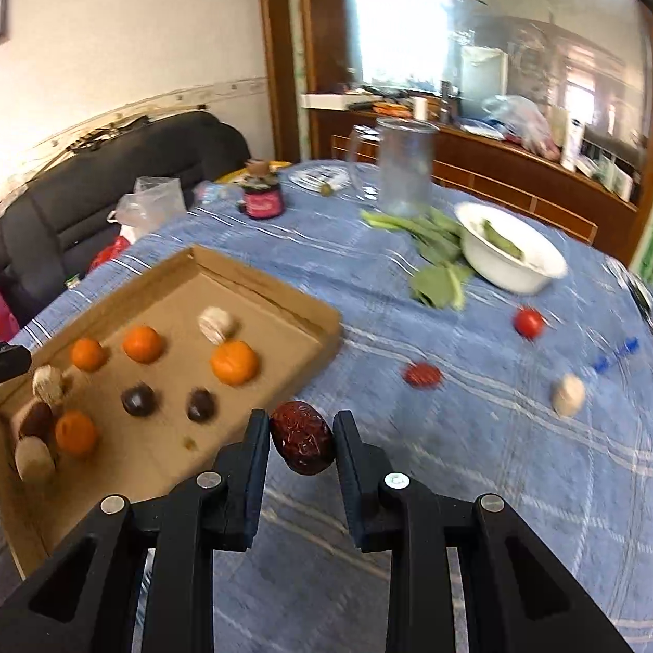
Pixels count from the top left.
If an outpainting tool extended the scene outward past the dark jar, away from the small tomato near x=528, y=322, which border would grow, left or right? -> left
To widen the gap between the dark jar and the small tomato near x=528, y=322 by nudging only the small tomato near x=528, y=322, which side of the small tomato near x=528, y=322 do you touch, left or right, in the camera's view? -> left
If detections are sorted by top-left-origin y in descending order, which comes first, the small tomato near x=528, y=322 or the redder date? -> the redder date
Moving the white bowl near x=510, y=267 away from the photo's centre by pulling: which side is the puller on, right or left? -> right
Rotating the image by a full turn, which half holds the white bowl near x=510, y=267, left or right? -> right
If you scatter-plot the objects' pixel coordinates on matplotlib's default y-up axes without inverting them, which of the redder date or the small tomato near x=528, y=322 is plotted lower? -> the small tomato
